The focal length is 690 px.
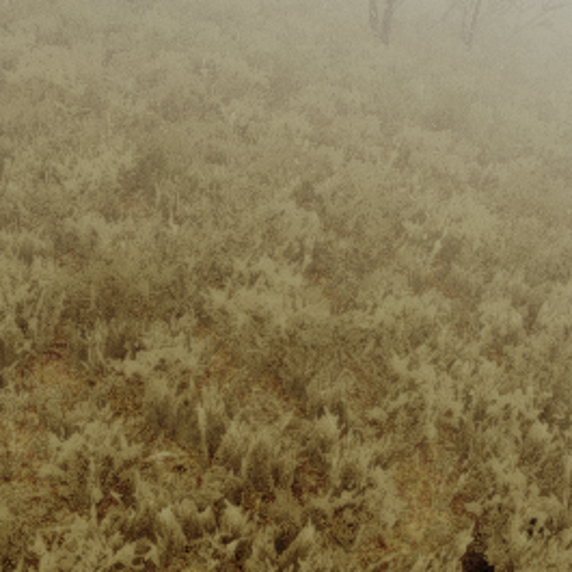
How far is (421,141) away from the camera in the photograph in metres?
8.04

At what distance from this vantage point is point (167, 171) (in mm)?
6287

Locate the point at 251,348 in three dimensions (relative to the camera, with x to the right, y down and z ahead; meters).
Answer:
(-0.17, 0.38, 4.55)

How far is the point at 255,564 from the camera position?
10.7 feet

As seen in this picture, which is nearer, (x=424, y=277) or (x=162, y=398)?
(x=162, y=398)

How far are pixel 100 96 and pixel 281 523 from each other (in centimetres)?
544

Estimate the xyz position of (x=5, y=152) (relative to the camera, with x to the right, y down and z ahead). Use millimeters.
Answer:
(-2226, -1146, 6323)

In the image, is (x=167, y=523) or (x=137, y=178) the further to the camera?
(x=137, y=178)

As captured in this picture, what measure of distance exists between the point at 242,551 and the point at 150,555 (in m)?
0.46

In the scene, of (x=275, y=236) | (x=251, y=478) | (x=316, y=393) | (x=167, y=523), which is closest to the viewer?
(x=167, y=523)

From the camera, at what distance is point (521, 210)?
708 centimetres

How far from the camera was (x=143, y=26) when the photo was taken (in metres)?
9.06

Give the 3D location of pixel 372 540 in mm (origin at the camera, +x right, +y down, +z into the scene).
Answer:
(494, 1350, 3798)

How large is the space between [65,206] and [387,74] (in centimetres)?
652

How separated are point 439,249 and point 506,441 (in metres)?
2.12

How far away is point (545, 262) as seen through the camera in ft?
20.2

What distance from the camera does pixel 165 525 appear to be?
11.4 ft

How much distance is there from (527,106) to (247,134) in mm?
4542

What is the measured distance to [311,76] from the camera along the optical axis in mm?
9395

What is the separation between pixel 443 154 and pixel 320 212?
6.91ft

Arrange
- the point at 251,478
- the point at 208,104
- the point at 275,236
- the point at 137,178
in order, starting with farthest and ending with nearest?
the point at 208,104 > the point at 137,178 > the point at 275,236 > the point at 251,478

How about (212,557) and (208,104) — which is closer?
(212,557)

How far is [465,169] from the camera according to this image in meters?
7.42
